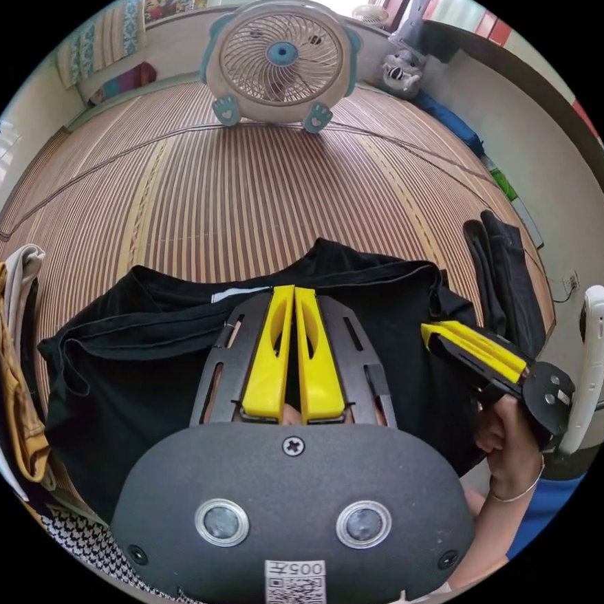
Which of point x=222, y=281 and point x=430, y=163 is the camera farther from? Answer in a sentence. Given point x=222, y=281 and point x=430, y=163, the farther one from the lens is point x=430, y=163.
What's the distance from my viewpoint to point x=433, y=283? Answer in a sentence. The estimated depth of point x=433, y=283 from the camera is 9.5 inches.
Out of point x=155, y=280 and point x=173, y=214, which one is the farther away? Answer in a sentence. Ranking point x=155, y=280 and point x=173, y=214 by depth, the farther comes out as point x=173, y=214.
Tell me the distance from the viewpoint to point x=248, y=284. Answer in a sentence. Looking through the camera, point x=248, y=284 is about 7.9 inches away.
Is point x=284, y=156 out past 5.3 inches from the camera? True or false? true
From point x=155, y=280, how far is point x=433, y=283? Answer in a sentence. A straight line from point x=155, y=280 to point x=433, y=283 would be 13.9 inches long.
